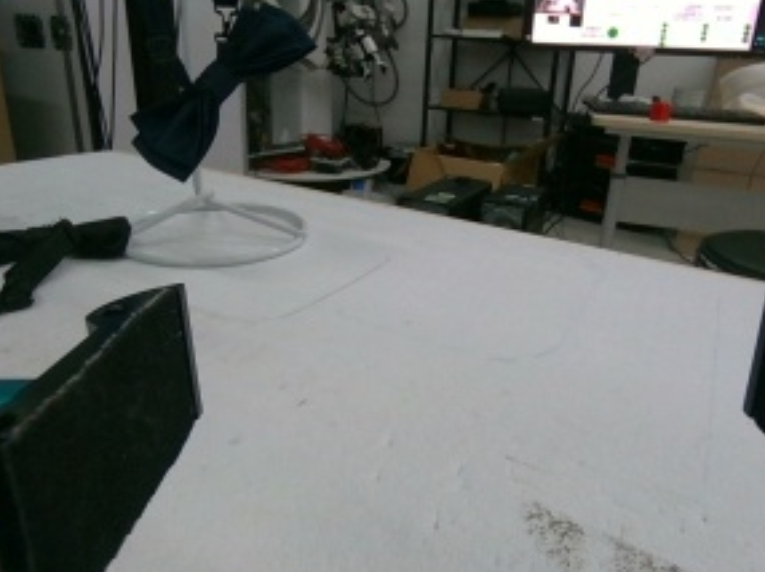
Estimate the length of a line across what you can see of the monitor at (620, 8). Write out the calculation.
Actual size ≈ 58.3 cm
Opposite edges: (528, 8), (758, 8)
Size in pixels = 758 - 528 = 230 px
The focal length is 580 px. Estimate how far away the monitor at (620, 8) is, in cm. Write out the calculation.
Depth = focal length × actual size / size in pixels = 580 × 58.3 / 230 = 147.0 cm
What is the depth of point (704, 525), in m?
0.187
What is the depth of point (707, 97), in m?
1.632
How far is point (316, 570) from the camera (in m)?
0.164
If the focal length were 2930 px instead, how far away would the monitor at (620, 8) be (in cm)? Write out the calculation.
Depth = focal length × actual size / size in pixels = 2930 × 58.3 / 230 = 742.7 cm
